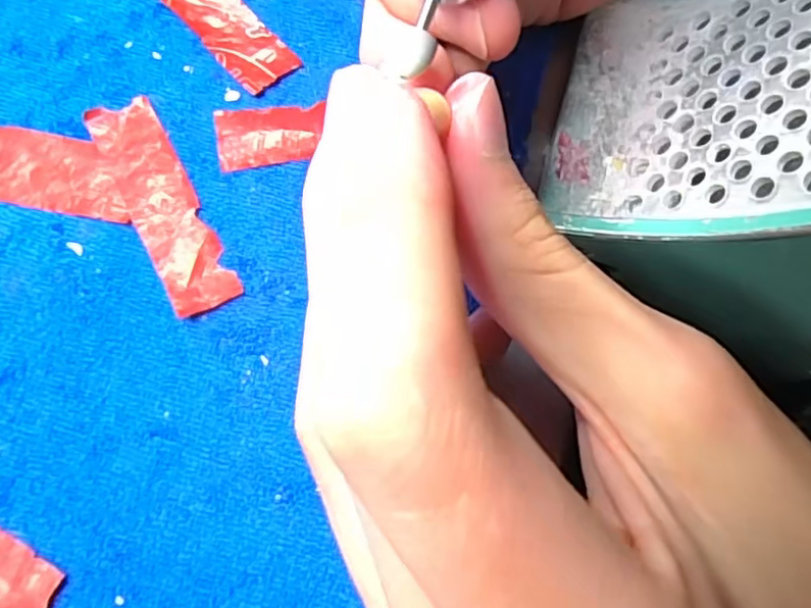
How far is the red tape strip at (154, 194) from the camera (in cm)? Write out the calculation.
Edges: (114, 110), (214, 310)
Actual size ~ 5.4 cm
Apparent size = sqrt((214 - 114)**2 + (310 - 110)**2) = 224 px
Focal length ~ 650 px
Distance from the camera = focal length * actual size / apparent size = 650 * 5.4 / 224 = 15.7 cm
